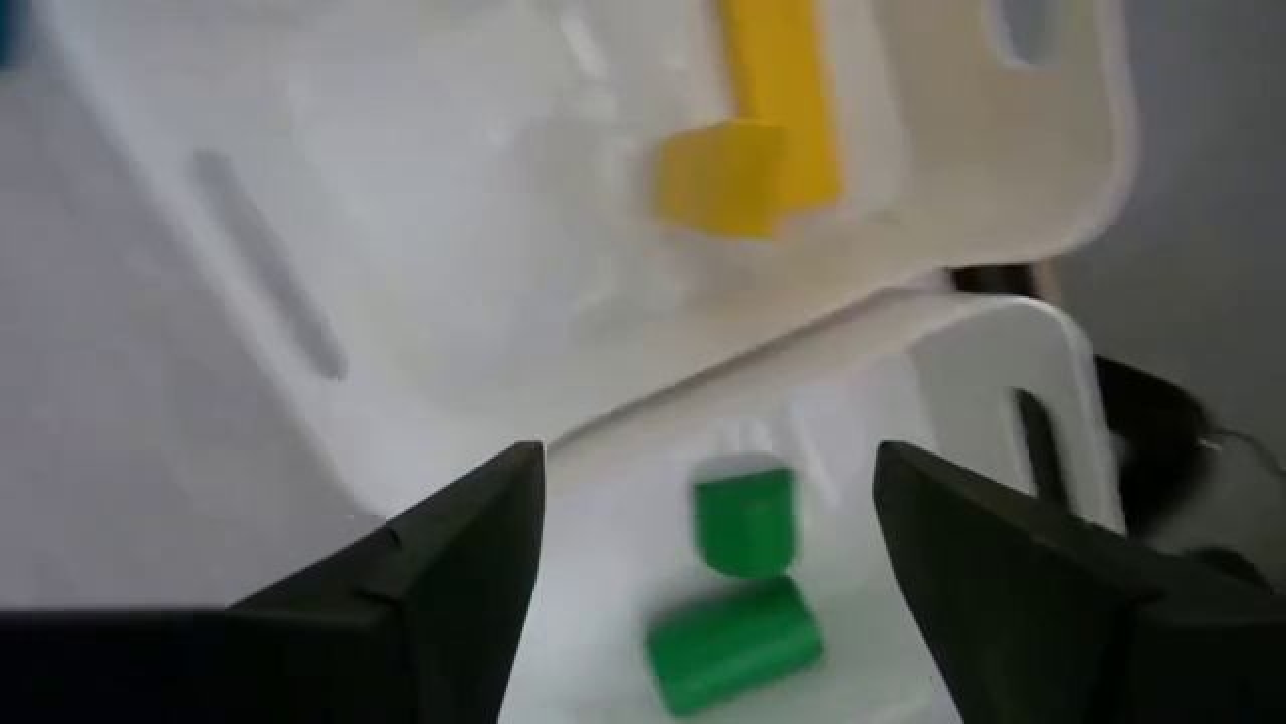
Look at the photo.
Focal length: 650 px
With a gradient filter shading the upper part of the frame, which of the green block @ x=748, y=501 or the yellow block @ x=796, y=77 receives heavier shading?
=> The yellow block
When a scanner sweeps this picture from top to bottom, does it reach the yellow block @ x=796, y=77 earlier than the green block @ x=748, y=501?
=> Yes
